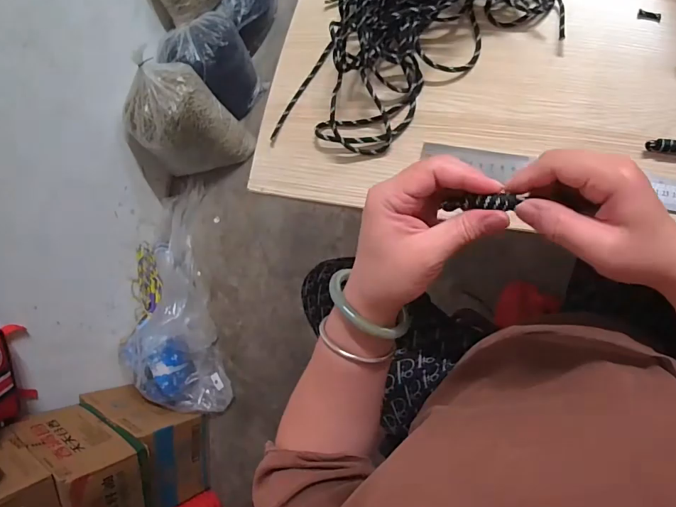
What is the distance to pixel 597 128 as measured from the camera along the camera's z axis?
32.8 cm

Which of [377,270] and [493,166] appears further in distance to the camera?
[493,166]

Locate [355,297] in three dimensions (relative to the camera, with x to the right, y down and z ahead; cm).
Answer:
(1.2, 3.1, 30.8)

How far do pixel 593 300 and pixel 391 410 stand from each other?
0.305 m

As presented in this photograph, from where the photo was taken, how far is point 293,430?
0.379m

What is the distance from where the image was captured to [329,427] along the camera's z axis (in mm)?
354

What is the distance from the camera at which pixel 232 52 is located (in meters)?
1.226

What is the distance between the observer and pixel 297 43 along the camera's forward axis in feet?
1.545

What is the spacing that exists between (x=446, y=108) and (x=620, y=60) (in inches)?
7.07

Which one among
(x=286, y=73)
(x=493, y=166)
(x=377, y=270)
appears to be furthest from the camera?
(x=286, y=73)

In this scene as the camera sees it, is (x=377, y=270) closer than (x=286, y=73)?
Yes

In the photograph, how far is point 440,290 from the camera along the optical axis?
1110 millimetres

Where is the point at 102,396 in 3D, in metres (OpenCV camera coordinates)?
(-0.835, 0.496, 1.298)

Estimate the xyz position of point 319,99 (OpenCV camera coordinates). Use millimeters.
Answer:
(-24, -163, 455)

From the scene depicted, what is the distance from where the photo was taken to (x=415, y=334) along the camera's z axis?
597 millimetres

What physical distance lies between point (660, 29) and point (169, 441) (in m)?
1.528

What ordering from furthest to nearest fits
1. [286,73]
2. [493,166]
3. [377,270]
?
[286,73], [493,166], [377,270]

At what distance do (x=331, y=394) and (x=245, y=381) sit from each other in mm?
1101

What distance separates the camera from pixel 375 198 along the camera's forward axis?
28.7 cm

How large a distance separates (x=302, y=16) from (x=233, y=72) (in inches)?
33.50

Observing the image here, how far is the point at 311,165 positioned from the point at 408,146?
108mm

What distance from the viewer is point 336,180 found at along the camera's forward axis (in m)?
0.440
